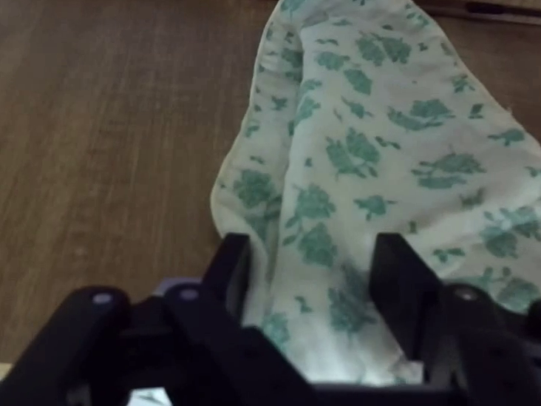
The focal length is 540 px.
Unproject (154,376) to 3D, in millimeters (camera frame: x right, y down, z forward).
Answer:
(-25, 38, 115)

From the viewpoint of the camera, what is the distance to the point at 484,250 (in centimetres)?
18.2

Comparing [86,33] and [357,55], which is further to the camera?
[86,33]

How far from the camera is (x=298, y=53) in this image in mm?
233

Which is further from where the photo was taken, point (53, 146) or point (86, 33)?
point (86, 33)

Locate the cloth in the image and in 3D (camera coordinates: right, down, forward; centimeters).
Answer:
(365, 120), at (3.4, -3.0, 20.2)

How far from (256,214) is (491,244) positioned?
0.254ft

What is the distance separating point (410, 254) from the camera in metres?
0.154

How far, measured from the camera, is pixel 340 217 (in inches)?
6.55

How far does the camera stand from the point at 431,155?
20.0 centimetres

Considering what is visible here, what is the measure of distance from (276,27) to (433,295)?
160 mm

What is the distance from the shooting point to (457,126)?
0.707 feet

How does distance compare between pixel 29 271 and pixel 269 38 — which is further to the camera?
pixel 269 38

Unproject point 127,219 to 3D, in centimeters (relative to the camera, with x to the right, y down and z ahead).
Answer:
(-4.8, 0.5, 17.8)

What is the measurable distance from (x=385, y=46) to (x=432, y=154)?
70 millimetres

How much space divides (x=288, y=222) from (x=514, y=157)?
0.091m

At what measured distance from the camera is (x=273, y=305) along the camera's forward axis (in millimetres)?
151

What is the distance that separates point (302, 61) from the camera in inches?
8.87
